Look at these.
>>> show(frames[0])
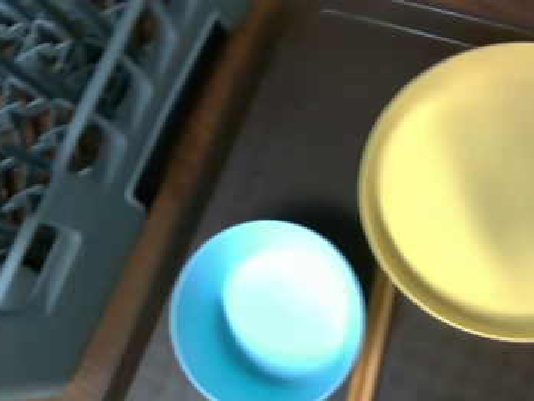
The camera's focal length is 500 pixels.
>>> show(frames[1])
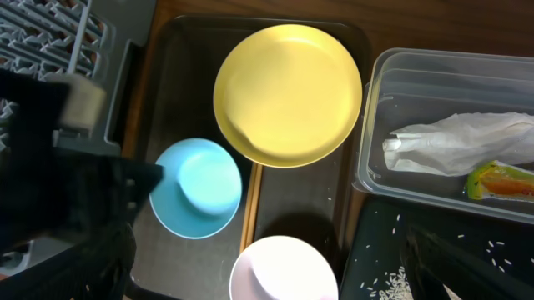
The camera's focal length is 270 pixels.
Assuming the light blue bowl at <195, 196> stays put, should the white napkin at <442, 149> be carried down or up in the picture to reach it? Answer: down
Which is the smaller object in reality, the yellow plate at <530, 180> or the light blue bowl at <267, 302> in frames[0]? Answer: light blue bowl
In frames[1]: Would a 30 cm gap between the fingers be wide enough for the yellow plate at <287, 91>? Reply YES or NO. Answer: YES
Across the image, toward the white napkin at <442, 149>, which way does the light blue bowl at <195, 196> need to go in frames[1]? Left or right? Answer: right
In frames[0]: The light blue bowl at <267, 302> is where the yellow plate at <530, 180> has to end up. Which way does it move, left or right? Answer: left
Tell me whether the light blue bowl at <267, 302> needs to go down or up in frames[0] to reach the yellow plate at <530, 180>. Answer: up
